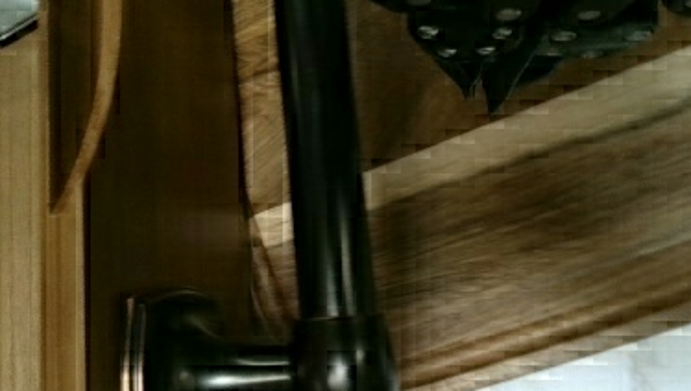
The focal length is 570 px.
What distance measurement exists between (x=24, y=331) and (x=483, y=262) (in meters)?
0.186

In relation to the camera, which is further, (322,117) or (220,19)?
(220,19)

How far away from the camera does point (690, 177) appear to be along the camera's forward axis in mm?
197

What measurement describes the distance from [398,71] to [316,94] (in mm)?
72

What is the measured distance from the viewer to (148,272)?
16.4cm

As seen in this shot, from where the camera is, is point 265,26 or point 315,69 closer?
point 315,69

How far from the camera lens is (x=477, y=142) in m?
0.217

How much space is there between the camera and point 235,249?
219mm

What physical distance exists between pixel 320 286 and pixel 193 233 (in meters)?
0.057

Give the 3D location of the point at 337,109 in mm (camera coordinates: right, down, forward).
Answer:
(-2, -25, 168)

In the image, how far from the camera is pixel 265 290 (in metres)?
0.229

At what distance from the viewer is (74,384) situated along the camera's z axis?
13.3 cm

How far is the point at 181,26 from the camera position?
0.668ft

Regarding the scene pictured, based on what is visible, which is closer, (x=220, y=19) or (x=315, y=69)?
(x=315, y=69)

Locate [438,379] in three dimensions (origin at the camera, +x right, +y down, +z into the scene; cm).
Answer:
(3.4, 6.8, 20.9)

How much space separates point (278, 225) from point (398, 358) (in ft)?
0.231

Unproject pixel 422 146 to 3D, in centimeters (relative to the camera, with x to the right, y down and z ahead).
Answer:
(3.0, -1.9, 22.3)

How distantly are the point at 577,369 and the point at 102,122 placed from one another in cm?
17.4

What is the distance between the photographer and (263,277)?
0.230 m

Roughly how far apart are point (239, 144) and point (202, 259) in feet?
0.206

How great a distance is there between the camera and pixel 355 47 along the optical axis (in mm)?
236
